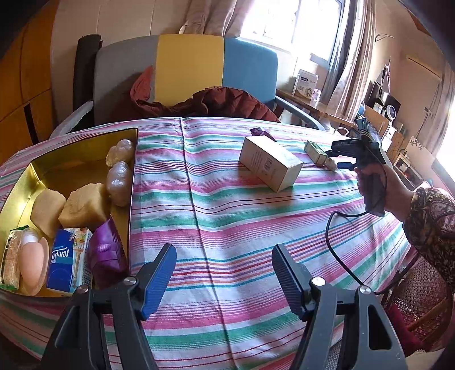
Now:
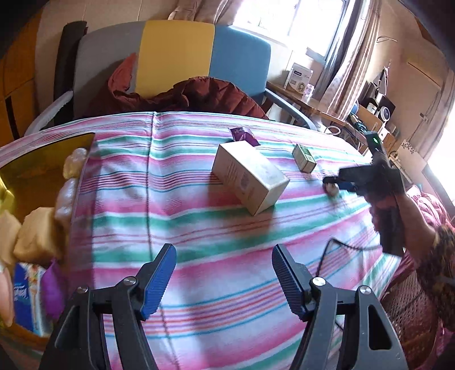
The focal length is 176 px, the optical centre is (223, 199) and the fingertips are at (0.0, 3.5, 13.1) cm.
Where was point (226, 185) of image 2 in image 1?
[252, 170]
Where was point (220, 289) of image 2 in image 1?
[255, 245]
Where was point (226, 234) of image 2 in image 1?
[255, 204]
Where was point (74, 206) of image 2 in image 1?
[129, 180]
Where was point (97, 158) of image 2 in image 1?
[137, 150]
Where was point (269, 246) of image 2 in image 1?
[291, 214]
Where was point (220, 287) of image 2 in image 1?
[255, 243]
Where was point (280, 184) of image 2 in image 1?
[297, 164]
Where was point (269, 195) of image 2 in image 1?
[288, 173]
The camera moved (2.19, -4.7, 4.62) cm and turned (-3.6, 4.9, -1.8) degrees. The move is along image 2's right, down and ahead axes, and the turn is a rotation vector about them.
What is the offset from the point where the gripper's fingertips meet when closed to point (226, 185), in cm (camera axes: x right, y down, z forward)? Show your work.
In image 1: (252, 170)
Lens distortion: small
With the camera's turn undone = (252, 170) rotated by (3.6, -4.9, 1.8) degrees = (238, 160)
Parallax in y = 160 - 185 = -25 px
Pixels from centre = 160 - 199 = -39 px
Depth = (focal length * move down - pixels from centre * move ahead) / parallax = (176 * (-4.7) - (-39) * 4.62) / (-25) = (-827.2 - (-180.18)) / (-25) = -647.02 / (-25) = 25.9 cm
Right of the camera = (x - centre x) * depth / focal length = (226 - 223) * 25.9 / 176 = 0.4 cm
Down from the camera = (y - centre y) * depth / focal length = (185 - 199) * 25.9 / 176 = -2.1 cm
Offset = (right, down, depth) - fingertips = (0.4, -2.1, 25.9) - (0.0, 3.5, 13.1) = (0.4, -5.6, 12.8) cm
Would the fingertips close on that exact spot? no
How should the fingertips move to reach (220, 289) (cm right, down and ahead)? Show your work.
In image 1: (255, 245)
Lens distortion: too large to triangulate
Depth ≈ 15.6 cm
Right of the camera ≈ -0.3 cm
Down from the camera ≈ 8.8 cm
Offset = (right, down, depth) - fingertips = (-0.3, 8.8, 15.6) - (0.0, 3.5, 13.1) = (-0.3, 5.3, 2.5) cm
Would the fingertips close on that exact spot? no
